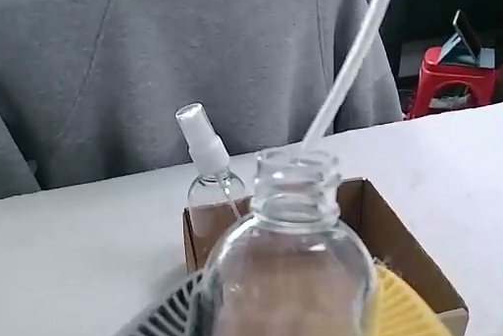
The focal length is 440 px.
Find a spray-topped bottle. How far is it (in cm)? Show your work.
Location: (217, 186)
Edges: (191, 184), (238, 177)
Apparent size = sqrt((238 - 191)^2 + (184 - 177)^2) = 48 px
Physical size: about 3.5 cm
Distance = focal length * physical size / apparent size = 440 * 3.5 / 48 = 32.1 cm
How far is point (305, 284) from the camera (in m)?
0.098
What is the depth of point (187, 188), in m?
0.490
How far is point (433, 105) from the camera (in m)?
1.409
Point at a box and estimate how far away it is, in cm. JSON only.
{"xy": [365, 210], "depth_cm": 39.2}
